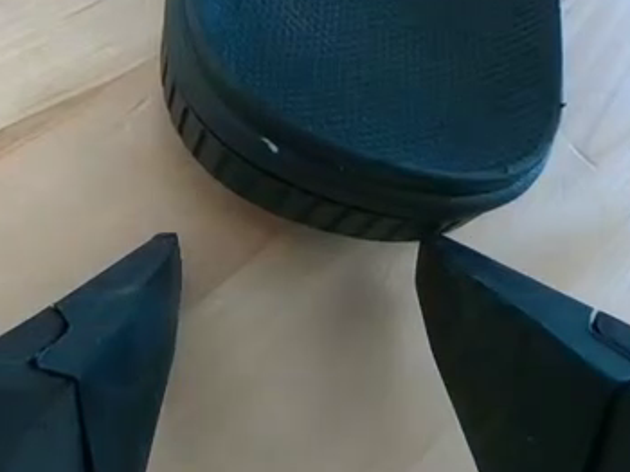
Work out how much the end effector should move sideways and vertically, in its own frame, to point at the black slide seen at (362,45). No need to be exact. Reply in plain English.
It's 1 cm right and 4 cm up in the gripper's frame.
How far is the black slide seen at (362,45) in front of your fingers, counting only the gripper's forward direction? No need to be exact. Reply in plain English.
That'd be 1 cm.
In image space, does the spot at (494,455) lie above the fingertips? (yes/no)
No.
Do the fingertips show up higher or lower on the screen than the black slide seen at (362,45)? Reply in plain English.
In the photo, the fingertips appear lower than the black slide seen at (362,45).
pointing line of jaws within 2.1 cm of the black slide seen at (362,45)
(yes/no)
no
